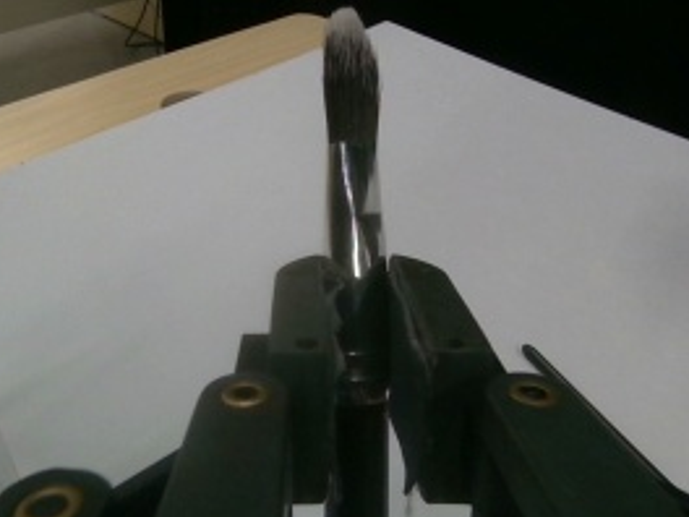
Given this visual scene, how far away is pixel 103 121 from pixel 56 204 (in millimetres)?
130

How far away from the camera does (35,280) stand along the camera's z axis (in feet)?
0.83

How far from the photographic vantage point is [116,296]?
0.26 metres

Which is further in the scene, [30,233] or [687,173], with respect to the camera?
[687,173]

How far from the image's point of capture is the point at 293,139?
0.39m

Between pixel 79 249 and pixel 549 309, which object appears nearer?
pixel 79 249

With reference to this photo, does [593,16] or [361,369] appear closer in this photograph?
[361,369]

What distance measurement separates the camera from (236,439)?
2.38 inches

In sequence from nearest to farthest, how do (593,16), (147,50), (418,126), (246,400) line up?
1. (246,400)
2. (418,126)
3. (593,16)
4. (147,50)

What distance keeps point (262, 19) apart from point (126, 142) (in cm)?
121.5

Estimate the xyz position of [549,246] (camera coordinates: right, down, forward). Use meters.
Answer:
(0.121, -0.007, 0.346)

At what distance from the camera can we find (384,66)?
0.50m

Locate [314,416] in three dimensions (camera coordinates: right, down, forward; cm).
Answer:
(-0.4, 2.1, 7.4)

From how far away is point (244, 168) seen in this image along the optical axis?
0.35 m

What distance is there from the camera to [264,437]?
2.41 inches

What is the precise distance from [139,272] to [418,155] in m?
0.21

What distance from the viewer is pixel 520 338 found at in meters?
0.28

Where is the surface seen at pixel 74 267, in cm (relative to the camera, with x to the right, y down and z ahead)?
(-13.0, 0.4, 26.3)

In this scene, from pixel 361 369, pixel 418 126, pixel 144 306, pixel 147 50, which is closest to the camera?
pixel 361 369

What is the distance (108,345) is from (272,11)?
133.4cm

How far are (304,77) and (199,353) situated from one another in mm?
290

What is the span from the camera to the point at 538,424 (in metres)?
0.07

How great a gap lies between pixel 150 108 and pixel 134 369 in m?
0.26
